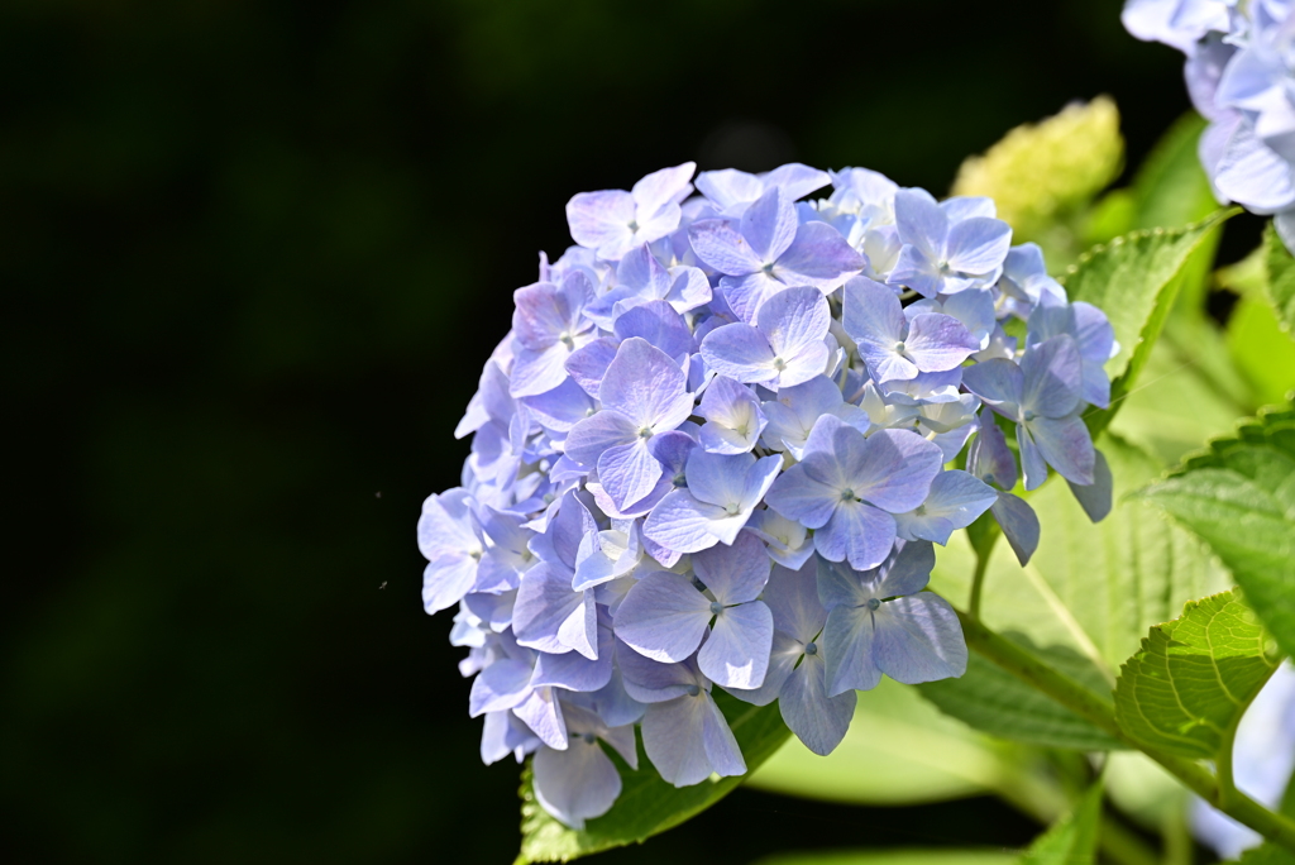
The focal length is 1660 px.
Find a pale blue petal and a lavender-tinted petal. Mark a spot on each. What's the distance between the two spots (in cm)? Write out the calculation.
Pale blue petal: pixel (918, 640), depth ~ 36.5 cm
Lavender-tinted petal: pixel (663, 617), depth ~ 36.6 cm
Difference across the image ~ 5.6 cm
Depth difference = 36.6 - 36.5 = 0.1 cm
Total distance = sqrt(difference across the image**2 + depth difference**2) = sqrt(5.6**2 + 0.1**2) = 5.6 cm
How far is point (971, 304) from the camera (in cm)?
39.2
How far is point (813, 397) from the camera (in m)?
0.36
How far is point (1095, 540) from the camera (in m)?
0.52
